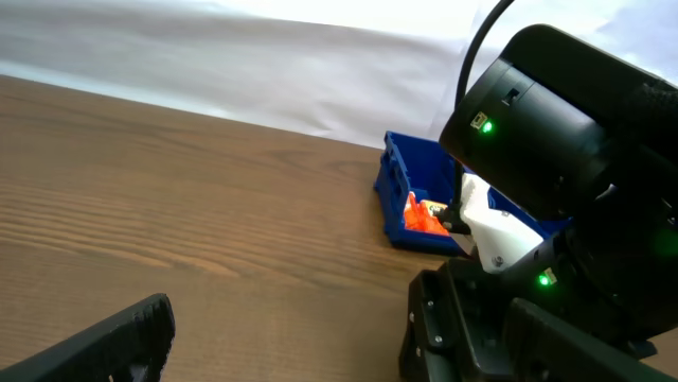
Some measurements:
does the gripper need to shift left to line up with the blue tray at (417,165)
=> no
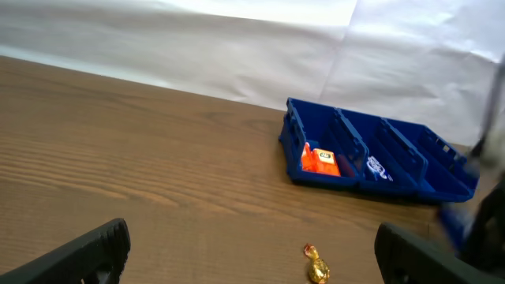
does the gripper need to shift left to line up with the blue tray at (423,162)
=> no
